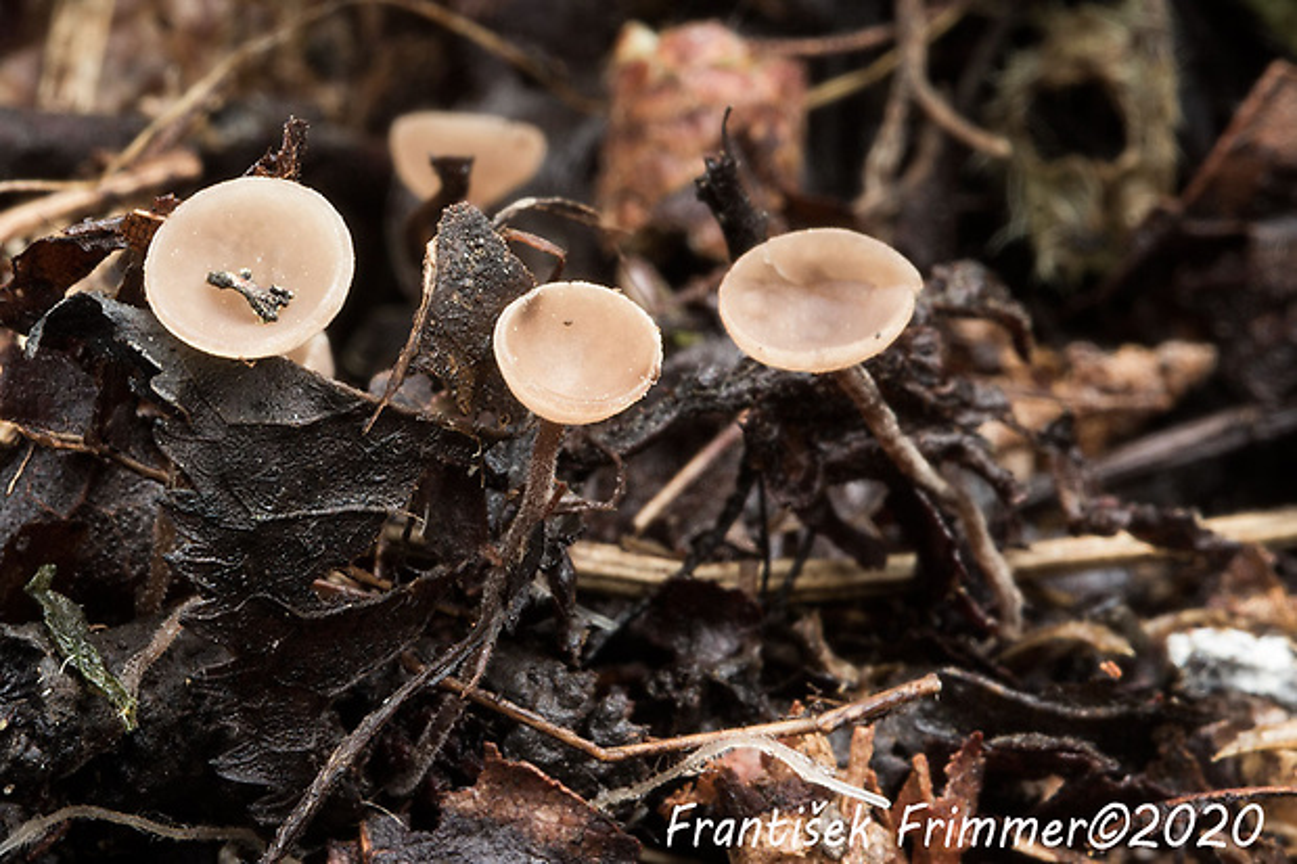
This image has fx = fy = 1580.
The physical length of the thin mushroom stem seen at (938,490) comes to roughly 12 mm.
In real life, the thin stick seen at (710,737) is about 17 mm long.
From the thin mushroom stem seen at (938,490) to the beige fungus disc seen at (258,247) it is 27 mm.
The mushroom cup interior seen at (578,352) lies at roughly 50 mm from the camera.
